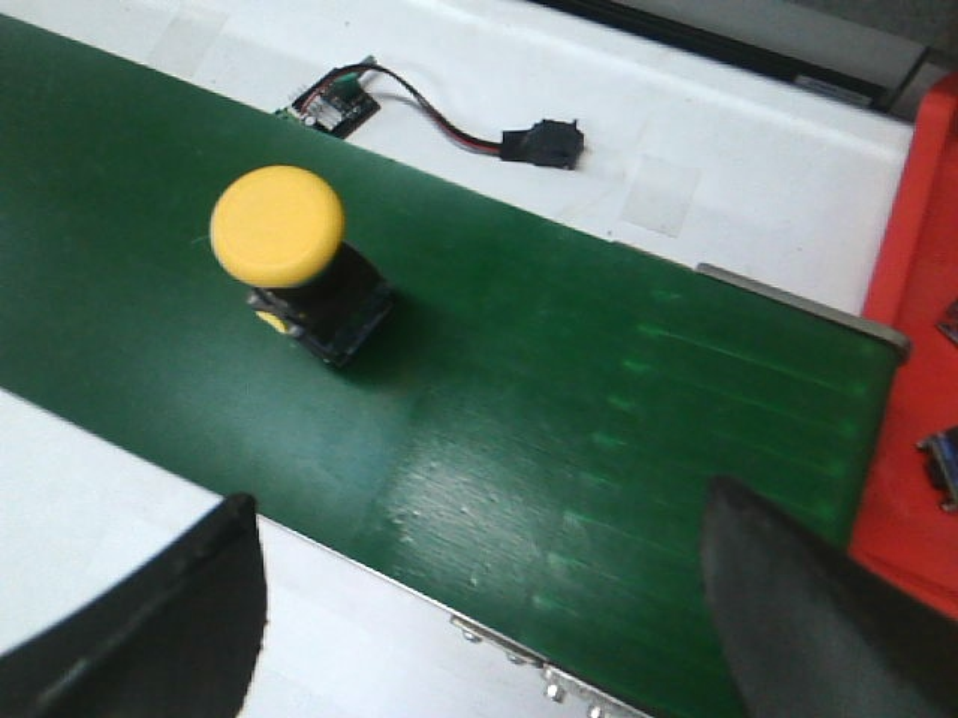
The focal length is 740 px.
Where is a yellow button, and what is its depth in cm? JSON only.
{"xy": [277, 225], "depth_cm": 19.9}
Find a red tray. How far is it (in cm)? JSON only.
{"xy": [906, 539], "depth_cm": 30.2}
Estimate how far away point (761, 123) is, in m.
0.38
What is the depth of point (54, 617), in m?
0.32
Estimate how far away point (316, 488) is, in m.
0.26
